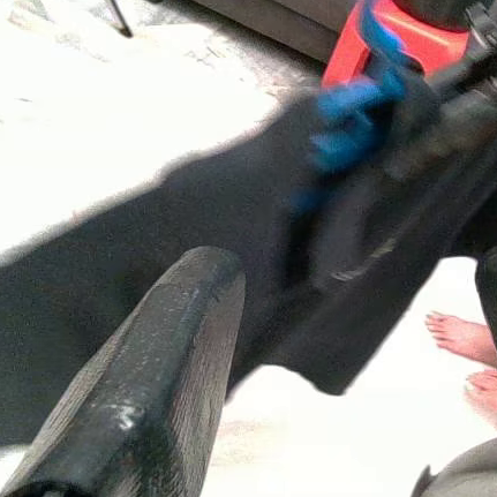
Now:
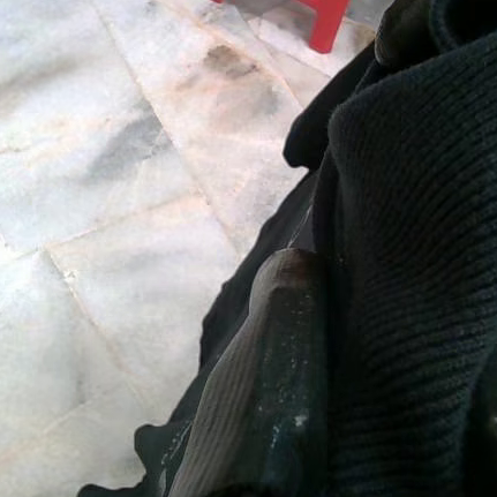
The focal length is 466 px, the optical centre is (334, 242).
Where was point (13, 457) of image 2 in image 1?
out of view
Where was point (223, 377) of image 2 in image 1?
on the gripper
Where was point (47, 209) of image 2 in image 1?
hidden
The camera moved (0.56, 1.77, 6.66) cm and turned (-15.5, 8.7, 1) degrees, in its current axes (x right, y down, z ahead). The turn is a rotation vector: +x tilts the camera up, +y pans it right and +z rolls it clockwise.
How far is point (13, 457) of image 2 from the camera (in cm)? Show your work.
Same point in image 1: out of view, so can't triangulate
Estimated depth ≈ 60.8 cm
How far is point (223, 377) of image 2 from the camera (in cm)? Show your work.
Same point in image 1: it moves with the camera, so can't triangulate
Estimated depth ≈ 6.0 cm
